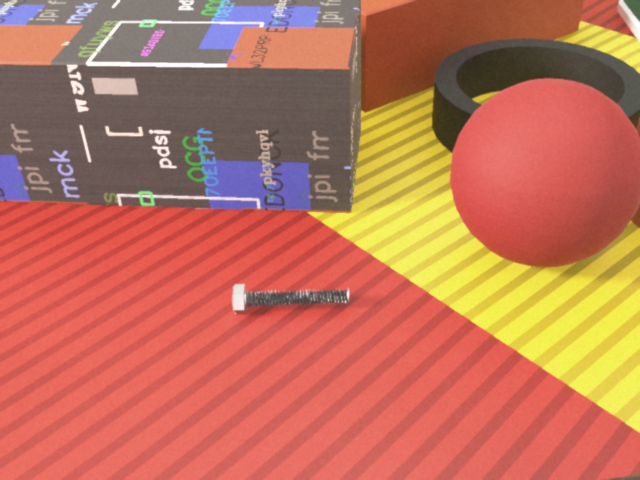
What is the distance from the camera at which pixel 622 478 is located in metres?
0.184

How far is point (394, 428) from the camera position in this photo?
0.226 m

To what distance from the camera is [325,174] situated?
0.302 meters

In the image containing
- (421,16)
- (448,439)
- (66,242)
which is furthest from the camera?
(421,16)

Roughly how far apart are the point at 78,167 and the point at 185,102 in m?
0.058

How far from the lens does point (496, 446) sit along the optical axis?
22.0 cm

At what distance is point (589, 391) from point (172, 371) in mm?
132

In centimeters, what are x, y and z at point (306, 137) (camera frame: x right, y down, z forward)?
(-0.5, -4.0, 29.3)

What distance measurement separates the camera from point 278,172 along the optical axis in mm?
304

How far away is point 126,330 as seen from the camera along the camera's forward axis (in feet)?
0.863

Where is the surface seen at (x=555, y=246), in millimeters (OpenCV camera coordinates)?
(78, 2, 251)

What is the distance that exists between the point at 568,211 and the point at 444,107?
11.6 cm

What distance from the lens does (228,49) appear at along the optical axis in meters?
0.289

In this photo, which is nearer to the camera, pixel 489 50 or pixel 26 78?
pixel 26 78

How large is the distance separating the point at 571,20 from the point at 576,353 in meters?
0.266

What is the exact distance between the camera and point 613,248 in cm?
29.0

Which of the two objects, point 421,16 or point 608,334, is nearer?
point 608,334
